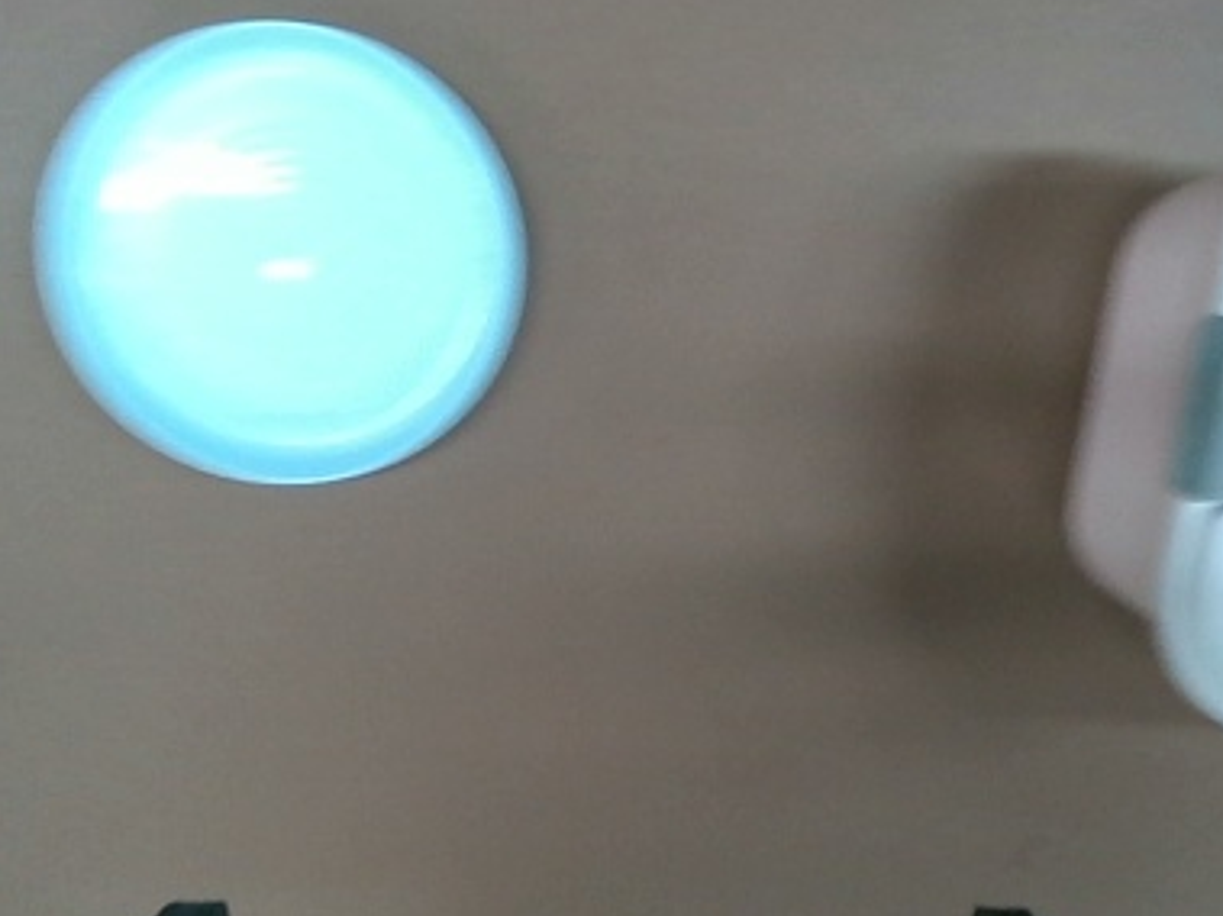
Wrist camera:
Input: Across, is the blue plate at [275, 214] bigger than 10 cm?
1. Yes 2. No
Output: 1
